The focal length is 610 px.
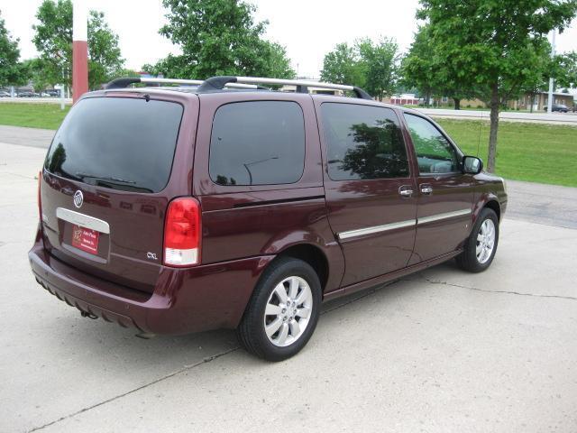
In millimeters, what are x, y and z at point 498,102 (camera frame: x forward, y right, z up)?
(12383, 4266, 2321)

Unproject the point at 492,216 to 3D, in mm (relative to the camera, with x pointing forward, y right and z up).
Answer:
(6289, 2111, 5)

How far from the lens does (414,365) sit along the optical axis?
395 cm

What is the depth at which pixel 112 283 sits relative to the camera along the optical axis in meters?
3.63

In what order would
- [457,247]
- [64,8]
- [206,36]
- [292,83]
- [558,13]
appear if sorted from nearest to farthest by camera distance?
[292,83] < [457,247] < [558,13] < [206,36] < [64,8]

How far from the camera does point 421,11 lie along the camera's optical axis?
40.9 feet

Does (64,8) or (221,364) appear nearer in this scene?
(221,364)

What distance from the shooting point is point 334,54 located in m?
58.0

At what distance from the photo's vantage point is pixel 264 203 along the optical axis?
369 centimetres

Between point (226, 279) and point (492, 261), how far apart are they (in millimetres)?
4076

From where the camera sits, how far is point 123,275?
3.56m

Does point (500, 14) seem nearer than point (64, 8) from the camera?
Yes

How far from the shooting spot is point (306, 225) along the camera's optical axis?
3.98m

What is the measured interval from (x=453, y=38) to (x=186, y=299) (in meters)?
9.85

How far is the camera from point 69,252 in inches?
153

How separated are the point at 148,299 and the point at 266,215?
0.86 meters

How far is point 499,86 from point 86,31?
26.3 feet

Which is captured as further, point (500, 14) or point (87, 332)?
point (500, 14)

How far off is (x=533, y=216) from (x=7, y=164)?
10875 millimetres

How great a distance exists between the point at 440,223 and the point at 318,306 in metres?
1.74

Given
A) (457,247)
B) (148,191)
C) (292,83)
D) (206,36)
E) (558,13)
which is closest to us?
(148,191)

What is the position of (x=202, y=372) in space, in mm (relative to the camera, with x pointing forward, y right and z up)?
(3812, -539, -974)

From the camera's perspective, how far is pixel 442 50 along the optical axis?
11797 millimetres
